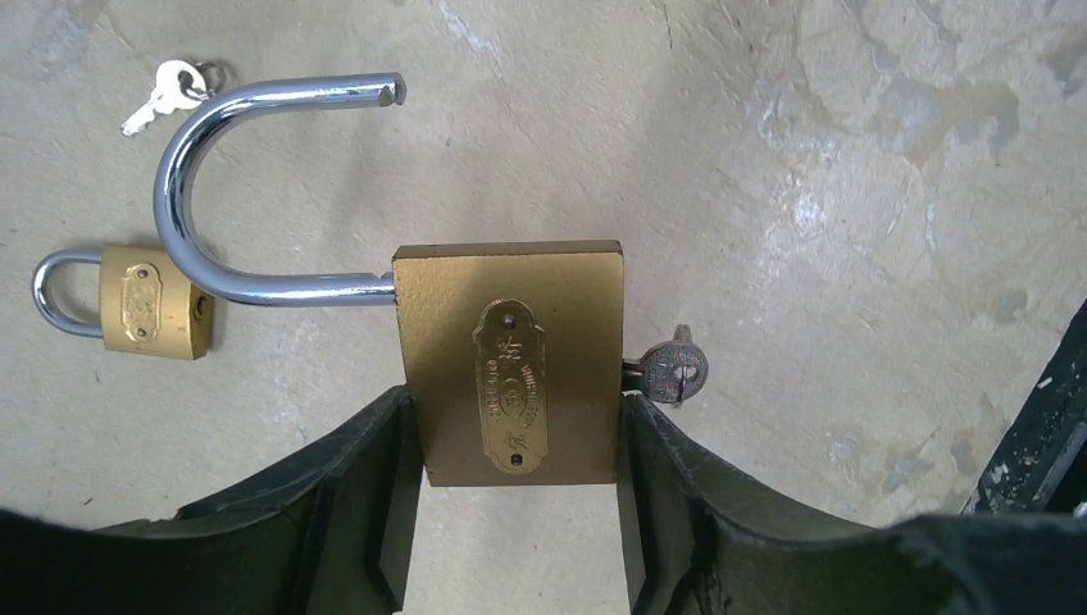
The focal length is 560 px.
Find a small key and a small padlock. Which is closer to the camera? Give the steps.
Small key: at (665, 374), depth ~ 13.9 cm
Small padlock: at (153, 306), depth ~ 18.4 cm
Comparison: 13.9 < 18.4
Answer: small key
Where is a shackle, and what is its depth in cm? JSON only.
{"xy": [353, 90], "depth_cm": 12.9}
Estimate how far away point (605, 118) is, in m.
0.184
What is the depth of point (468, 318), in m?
0.123
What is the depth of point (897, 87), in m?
0.182
